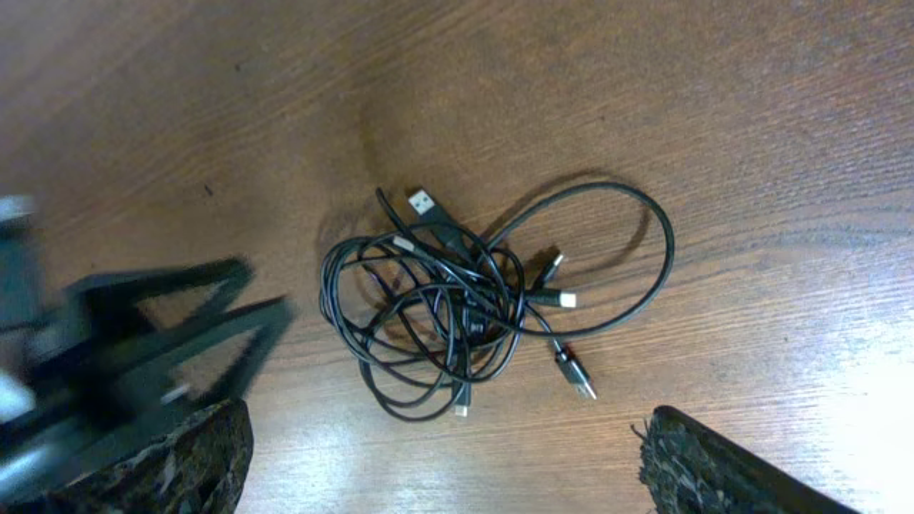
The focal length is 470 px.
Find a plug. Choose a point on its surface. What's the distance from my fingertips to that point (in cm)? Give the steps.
Where the fingertips would meet: pixel (451, 425), depth: about 9.5 cm
Plug: pixel (573, 370), depth: about 27.5 cm
Forward = object depth - fingertip depth = 27.5 - 9.5 = 18.0 cm
Right of the fingertips: about 7.2 cm
Down from the fingertips: about 3.3 cm
Total distance = sqrt(forward^2 + right^2 + down^2) = sqrt(18.0^2 + 7.2^2 + 3.3^2) = 19.7 cm
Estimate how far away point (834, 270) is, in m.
0.218
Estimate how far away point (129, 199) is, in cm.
39.2
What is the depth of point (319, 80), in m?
0.298
